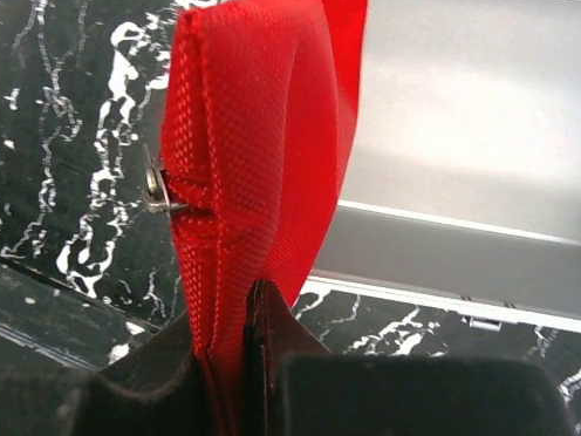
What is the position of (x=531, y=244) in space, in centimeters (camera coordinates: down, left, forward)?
(1.8, -16.0, 31.3)

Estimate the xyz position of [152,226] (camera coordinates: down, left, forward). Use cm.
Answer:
(0.7, 10.5, 34.7)

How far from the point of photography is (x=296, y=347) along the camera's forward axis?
87mm

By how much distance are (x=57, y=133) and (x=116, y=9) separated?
3.82 inches

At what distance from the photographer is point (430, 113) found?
0.998 feet

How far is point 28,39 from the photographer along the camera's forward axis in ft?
0.998

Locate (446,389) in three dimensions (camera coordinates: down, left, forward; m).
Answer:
(0.012, -0.011, 0.033)

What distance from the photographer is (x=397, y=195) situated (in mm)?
322

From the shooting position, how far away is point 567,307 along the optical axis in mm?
240

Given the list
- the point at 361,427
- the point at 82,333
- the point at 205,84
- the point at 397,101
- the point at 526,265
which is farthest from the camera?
the point at 82,333

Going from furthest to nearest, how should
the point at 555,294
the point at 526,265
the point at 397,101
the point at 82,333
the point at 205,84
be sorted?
the point at 82,333
the point at 397,101
the point at 526,265
the point at 555,294
the point at 205,84

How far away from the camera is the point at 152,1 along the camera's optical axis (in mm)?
292

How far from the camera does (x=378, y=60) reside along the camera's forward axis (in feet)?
0.973

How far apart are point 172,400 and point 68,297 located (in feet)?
1.210

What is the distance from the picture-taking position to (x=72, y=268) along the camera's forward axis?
36.5 cm

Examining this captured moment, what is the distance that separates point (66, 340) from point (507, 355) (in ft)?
1.218

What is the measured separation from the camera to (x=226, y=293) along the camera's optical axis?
78mm

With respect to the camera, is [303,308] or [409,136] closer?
[409,136]

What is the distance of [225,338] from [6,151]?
1.078ft

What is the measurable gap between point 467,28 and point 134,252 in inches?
10.97

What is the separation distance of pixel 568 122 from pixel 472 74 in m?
0.068

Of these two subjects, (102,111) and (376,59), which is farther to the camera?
(102,111)
